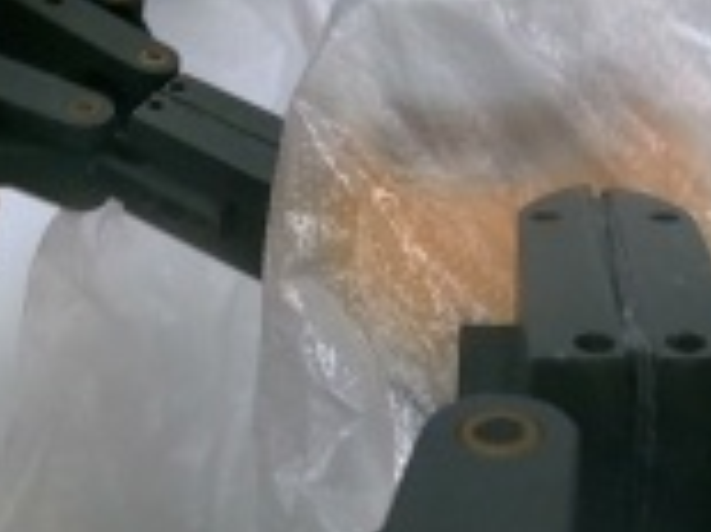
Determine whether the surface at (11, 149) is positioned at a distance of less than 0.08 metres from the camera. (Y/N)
N
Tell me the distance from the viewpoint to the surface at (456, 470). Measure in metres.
0.067 metres
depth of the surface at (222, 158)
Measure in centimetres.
17.4 centimetres
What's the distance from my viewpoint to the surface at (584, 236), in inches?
3.8 inches
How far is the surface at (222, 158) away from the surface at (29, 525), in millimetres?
158 millimetres
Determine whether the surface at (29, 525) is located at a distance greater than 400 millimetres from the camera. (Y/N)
N
